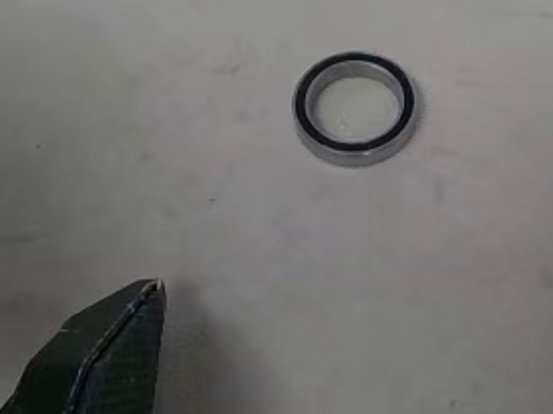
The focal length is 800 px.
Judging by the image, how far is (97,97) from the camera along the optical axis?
0.131 m

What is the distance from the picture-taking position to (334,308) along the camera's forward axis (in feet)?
0.357

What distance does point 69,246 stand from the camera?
11.9cm

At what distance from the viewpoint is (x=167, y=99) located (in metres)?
0.129

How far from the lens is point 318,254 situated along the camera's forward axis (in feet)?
0.370

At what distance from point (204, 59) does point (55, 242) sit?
3.8cm

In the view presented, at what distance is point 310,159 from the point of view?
0.396 feet

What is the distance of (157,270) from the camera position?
0.377 ft

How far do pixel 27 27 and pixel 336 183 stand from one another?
6.3cm

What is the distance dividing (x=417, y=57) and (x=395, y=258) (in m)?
0.036

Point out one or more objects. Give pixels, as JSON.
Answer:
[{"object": "tiny thin ring", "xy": [356, 111]}]

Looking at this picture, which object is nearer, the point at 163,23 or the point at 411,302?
the point at 411,302

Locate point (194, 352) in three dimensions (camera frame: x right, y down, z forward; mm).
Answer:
(-11, 20, 109)

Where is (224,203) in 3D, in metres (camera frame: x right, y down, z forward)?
(-0.007, -0.001, 0.118)

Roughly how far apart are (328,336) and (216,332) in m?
0.015

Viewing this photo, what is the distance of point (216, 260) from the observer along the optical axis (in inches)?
4.50

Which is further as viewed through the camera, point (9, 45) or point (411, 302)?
point (9, 45)
